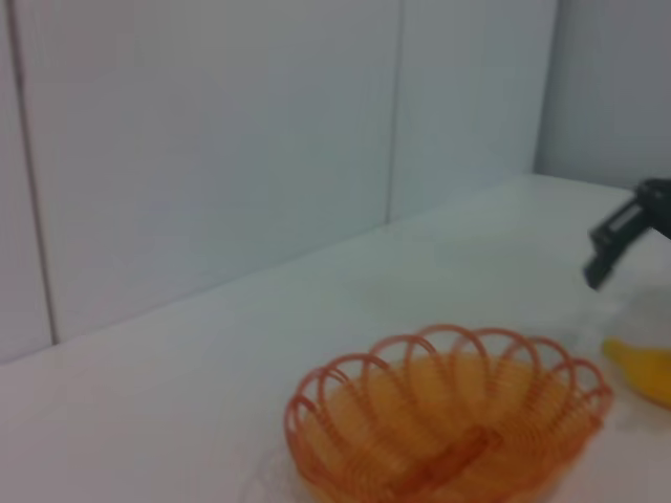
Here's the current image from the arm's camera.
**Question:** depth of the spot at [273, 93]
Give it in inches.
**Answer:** About 20.3 in

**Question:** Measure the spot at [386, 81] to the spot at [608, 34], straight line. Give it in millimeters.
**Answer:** About 396 mm

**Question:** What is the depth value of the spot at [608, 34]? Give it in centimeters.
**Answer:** About 84.0 cm

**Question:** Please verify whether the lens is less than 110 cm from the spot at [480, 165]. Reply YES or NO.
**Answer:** YES

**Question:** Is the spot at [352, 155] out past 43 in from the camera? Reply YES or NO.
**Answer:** NO

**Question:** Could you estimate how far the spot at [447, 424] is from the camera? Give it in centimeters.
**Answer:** About 34.5 cm

